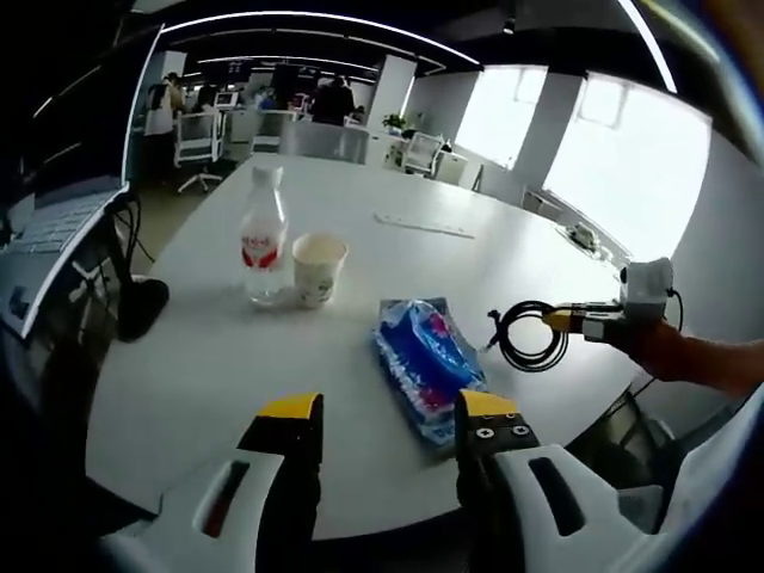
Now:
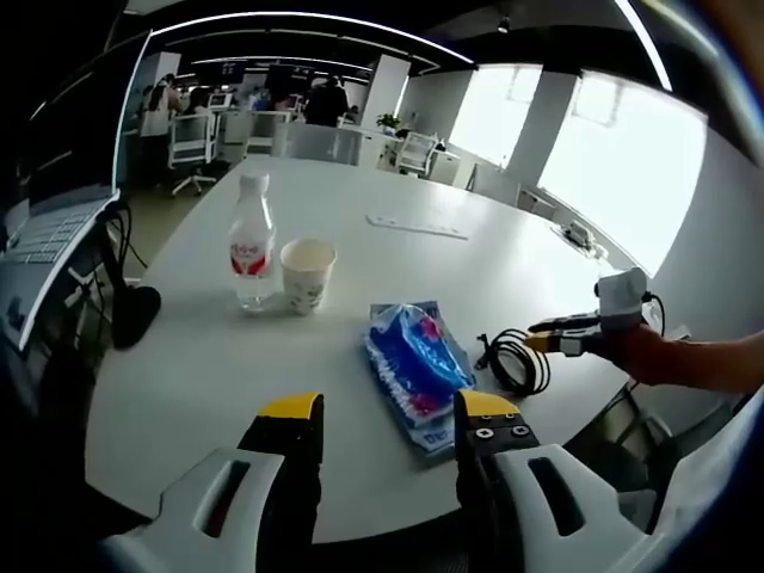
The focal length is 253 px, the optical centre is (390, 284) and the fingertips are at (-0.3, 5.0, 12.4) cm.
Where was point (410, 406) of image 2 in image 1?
[420, 400]
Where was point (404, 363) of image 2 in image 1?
[414, 358]
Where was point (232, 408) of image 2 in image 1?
[240, 401]
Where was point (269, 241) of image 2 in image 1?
[281, 235]
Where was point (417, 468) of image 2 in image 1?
[425, 463]
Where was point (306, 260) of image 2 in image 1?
[318, 254]
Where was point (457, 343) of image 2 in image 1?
[466, 339]
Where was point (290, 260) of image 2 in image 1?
[302, 254]
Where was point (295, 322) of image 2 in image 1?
[305, 317]
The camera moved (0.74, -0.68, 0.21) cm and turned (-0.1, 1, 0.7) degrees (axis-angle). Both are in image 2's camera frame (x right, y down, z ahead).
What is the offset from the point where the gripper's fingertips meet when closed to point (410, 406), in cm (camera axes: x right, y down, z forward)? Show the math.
In image 1: (420, 400)
Lens distortion: small
Corrected for the turn = (420, 400) rotated by (0.1, -1, -0.7) degrees = (417, 399)
Shift in x = 417 - 410 = 7 px, too small to triangulate
Depth by eye ≈ 23.8 cm
Right of the camera ≈ 2.1 cm
Down from the camera ≈ 12.6 cm
From the fingertips = (right, down, depth) - fingertips = (2.1, 12.6, 23.8) - (-0.3, 5.0, 12.4) = (2.4, 7.6, 11.4) cm
Between the fingers? no
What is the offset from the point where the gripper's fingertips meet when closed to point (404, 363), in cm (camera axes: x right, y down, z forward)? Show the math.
In image 1: (414, 358)
Lens distortion: small
Corrected for the turn = (414, 358) rotated by (0.1, -1, -0.7) degrees = (410, 357)
Shift in x = 410 - 404 = 6 px, too small to triangulate
Depth by eye ≈ 27.0 cm
Right of the camera ≈ 1.6 cm
Down from the camera ≈ 8.8 cm
From the fingertips = (right, down, depth) - fingertips = (1.6, 8.8, 27.0) - (-0.3, 5.0, 12.4) = (1.9, 3.8, 14.6) cm
Between the fingers? no
